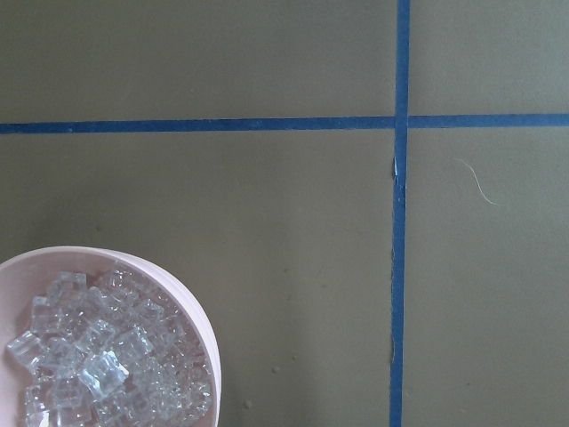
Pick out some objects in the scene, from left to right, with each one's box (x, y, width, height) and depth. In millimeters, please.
- pink bowl: [0, 246, 221, 181]; 306 mm
- clear plastic cube: [6, 331, 38, 42]; 335 mm
- clear plastic cube: [24, 378, 29, 37]; 336 mm
- clear plastic cube: [30, 296, 33, 39]; 335 mm
- clear plastic cube: [40, 337, 44, 41]; 331 mm
- clear plastic cube: [47, 271, 40, 35]; 333 mm
- clear plastic cube: [51, 376, 38, 32]; 332 mm
- clear plastic cube: [75, 319, 43, 35]; 326 mm
- clear plastic cube: [79, 351, 50, 49]; 306 mm
- clear plastic cube: [114, 326, 40, 39]; 323 mm

